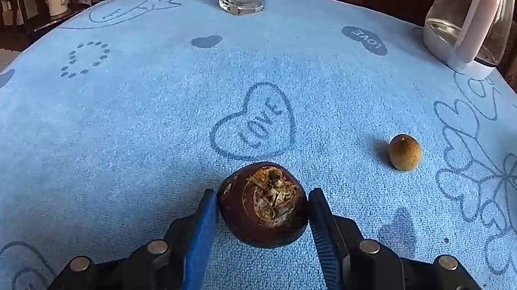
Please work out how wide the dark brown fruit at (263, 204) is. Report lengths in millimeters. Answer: 37
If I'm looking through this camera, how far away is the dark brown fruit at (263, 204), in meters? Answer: 0.108
